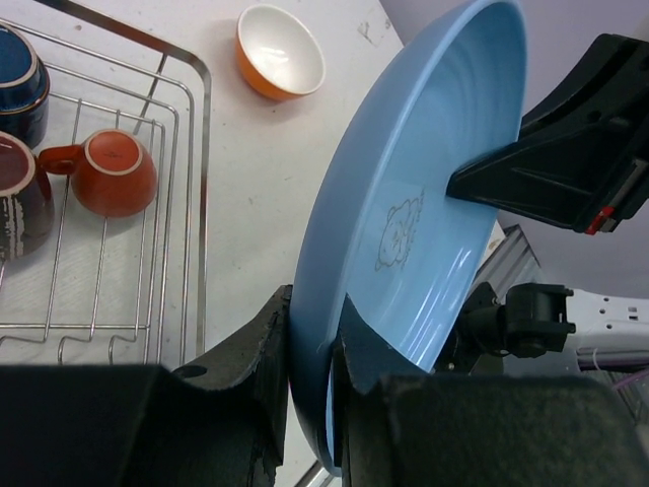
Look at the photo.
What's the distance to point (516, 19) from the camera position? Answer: 5.9 inches
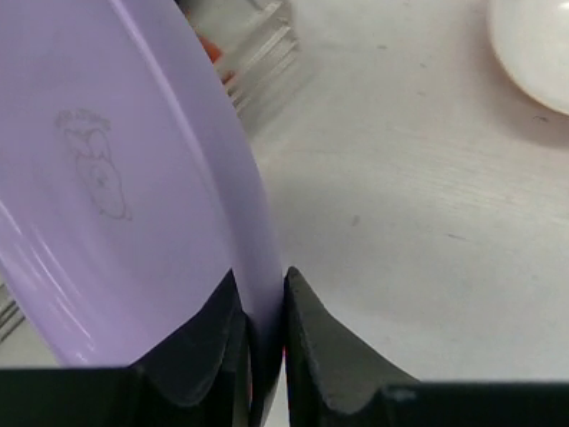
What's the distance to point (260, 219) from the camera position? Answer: 4.4 inches
